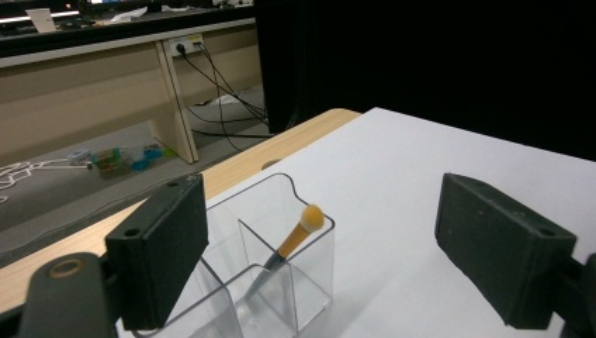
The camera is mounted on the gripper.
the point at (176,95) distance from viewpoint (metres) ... 1.54
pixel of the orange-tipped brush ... (300,234)
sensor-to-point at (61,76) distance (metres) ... 1.20
